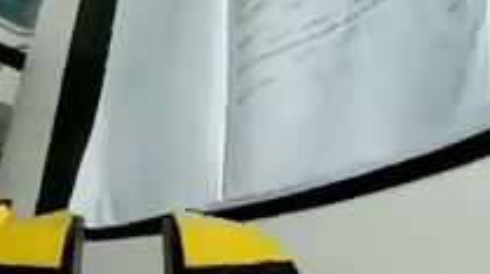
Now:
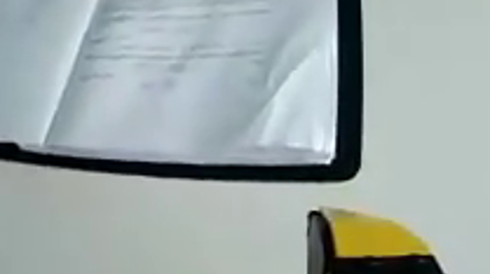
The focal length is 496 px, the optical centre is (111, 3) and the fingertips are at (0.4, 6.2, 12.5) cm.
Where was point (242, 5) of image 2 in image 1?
out of view
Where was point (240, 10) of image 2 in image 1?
out of view
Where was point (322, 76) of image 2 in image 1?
out of view
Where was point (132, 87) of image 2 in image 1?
[302, 85]
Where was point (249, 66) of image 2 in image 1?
out of view
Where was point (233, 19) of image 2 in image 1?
out of view
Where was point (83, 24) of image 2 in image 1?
[221, 33]
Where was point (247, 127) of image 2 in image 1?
[467, 78]
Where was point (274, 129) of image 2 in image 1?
out of view
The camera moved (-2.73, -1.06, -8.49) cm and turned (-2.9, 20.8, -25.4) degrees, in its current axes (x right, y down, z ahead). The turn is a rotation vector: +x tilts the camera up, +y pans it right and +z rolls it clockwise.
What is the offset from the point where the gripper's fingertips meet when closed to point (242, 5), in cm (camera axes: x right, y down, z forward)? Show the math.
Match in image 1: out of view, so can't triangulate
Depth: about 32.6 cm
Right of the camera: about 8.8 cm
Down from the camera: about 0.1 cm
From the fingertips = (right, down, depth) - fingertips = (8.8, 0.1, 32.6) - (0.4, 6.2, 12.5) = (8.4, -6.1, 20.1) cm
Between the fingers? no
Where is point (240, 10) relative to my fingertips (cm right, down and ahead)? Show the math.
Match in image 1: out of view, so can't triangulate
Depth: about 32.3 cm
Right of the camera: about 8.6 cm
Down from the camera: about 0.4 cm
From the fingertips = (right, down, depth) - fingertips = (8.6, 0.4, 32.3) - (0.4, 6.2, 12.5) = (8.2, -5.8, 19.8) cm
Between the fingers? no
